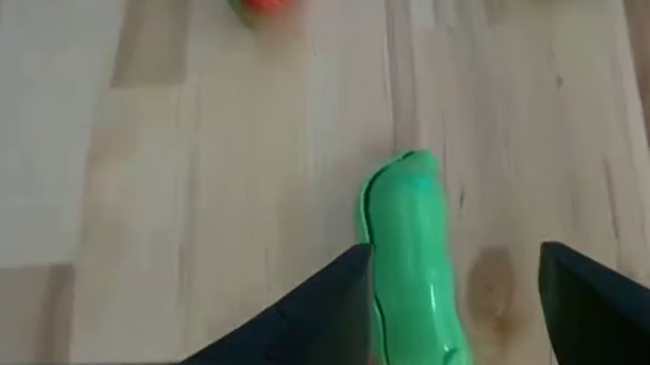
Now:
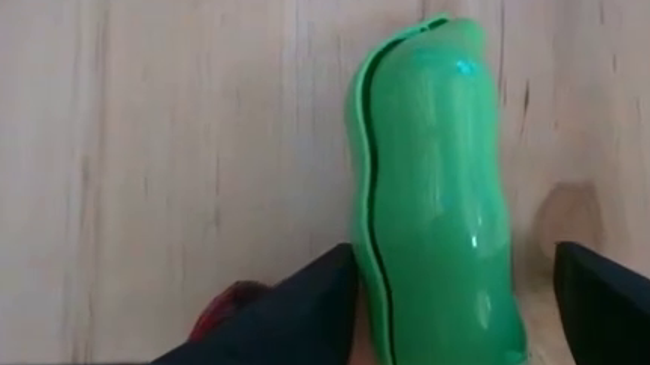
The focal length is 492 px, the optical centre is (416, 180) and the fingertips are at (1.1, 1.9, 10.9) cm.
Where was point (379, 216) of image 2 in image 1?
[377, 276]
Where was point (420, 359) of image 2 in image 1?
[405, 358]
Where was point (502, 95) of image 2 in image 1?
[447, 197]
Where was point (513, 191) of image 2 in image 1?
[455, 258]
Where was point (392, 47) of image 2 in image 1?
[382, 172]
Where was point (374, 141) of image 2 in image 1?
[371, 229]
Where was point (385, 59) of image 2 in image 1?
[377, 179]
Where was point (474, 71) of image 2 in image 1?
[430, 184]
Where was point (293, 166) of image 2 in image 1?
[316, 251]
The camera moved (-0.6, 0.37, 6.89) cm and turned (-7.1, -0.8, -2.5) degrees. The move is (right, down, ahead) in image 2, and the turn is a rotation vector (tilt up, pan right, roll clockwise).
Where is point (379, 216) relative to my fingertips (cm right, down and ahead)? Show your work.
Same point in image 1: (377, 276)
Lens distortion: small
Corrected for the turn = (377, 276) rotated by (7.1, 0.8, 2.5) degrees = (382, 212)
Disparity in y = 212 - 216 = -4 px, too small to triangulate
Depth ≈ 9.0 cm
Right of the camera = (x - centre x) · depth / focal length = (379 - 416) · 9.0 / 492 = -0.7 cm
Down from the camera = (y - centre y) · depth / focal length = (216 - 180) · 9.0 / 492 = 0.7 cm
From the fingertips = (right, down, depth) - fingertips = (-0.7, 0.7, 9.0) - (1.1, 1.9, 10.9) = (-1.8, -1.2, -1.9) cm
Would closing now pinch that exact spot? maybe
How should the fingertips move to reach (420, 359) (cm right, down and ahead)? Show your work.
Same point in image 1: (405, 358)
Lens distortion: small
Corrected for the turn = (405, 358) rotated by (7.1, 0.8, 2.5) degrees = (406, 291)
Disparity in y = 291 - 359 = -68 px
Pixels from centre = 291 - 180 = 111 px
Depth = (focal length · move down - pixels from centre · move ahead) / disparity = (492 · 0.37 - 111 · 6.89) / (-68) = (182.04 - 764.79) / (-68) = -582.75 / (-68) = 8.6 cm
Right of the camera = (x - centre x) · depth / focal length = (420 - 416) · 8.6 / 492 = 0.1 cm
Down from the camera = (y - centre y) · depth / focal length = (359 - 180) · 8.6 / 492 = 3.1 cm
From the fingertips = (right, down, depth) - fingertips = (0.1, 3.1, 8.6) - (1.1, 1.9, 10.9) = (-1.0, 1.2, -2.3) cm
Would closing now pinch that exact spot? maybe
